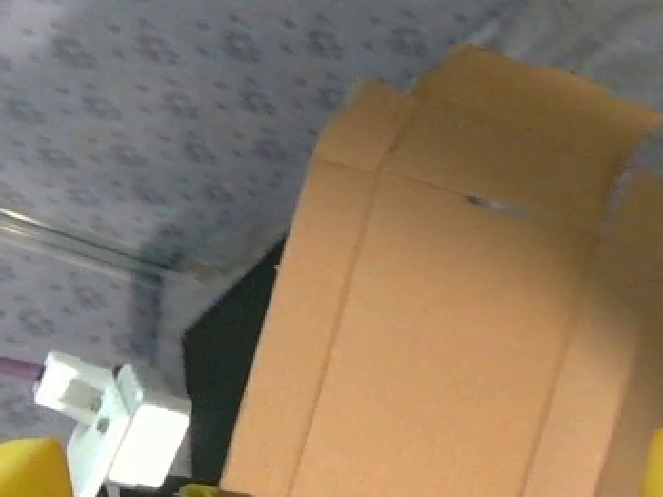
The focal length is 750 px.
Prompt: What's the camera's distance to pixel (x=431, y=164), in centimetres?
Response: Maybe 36.3 centimetres.

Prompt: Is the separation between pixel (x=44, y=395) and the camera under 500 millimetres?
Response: yes

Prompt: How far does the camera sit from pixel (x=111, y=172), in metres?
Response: 0.935 metres or so.

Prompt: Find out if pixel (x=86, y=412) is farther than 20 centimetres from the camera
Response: yes

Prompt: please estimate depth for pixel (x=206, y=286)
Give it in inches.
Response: Approximately 39.4 inches.

